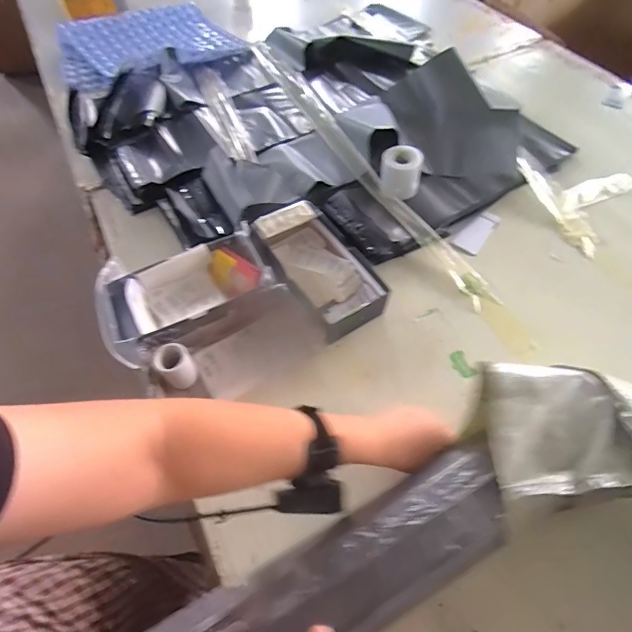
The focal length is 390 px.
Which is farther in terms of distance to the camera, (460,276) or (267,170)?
(267,170)

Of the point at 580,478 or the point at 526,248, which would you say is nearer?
the point at 580,478

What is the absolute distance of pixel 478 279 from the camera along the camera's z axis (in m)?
0.615

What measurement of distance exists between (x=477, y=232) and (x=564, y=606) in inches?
20.40

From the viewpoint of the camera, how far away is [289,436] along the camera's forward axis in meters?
0.333

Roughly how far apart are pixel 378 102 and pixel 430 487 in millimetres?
699

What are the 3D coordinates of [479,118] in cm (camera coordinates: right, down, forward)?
(30.8, -37.2, 72.6)

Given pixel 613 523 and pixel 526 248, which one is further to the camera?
pixel 526 248

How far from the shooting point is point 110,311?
1.863ft

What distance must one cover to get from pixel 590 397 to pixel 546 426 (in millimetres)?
64

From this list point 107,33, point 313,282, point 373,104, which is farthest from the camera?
point 107,33

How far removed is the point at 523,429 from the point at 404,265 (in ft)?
0.991

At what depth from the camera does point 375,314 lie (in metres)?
0.577

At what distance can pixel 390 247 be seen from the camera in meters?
0.617

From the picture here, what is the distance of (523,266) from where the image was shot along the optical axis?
63.9 cm

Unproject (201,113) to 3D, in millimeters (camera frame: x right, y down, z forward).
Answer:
(-248, -439, 835)

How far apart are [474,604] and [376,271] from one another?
1.411 ft

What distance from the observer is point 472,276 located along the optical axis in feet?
2.024

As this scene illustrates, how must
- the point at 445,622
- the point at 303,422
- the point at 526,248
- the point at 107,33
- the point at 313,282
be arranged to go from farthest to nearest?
the point at 107,33 > the point at 526,248 > the point at 313,282 > the point at 445,622 > the point at 303,422

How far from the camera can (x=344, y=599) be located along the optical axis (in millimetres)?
335

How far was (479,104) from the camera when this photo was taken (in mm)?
724

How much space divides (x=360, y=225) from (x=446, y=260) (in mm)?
150

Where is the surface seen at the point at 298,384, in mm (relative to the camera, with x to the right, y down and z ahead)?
(-24, 92, 521)
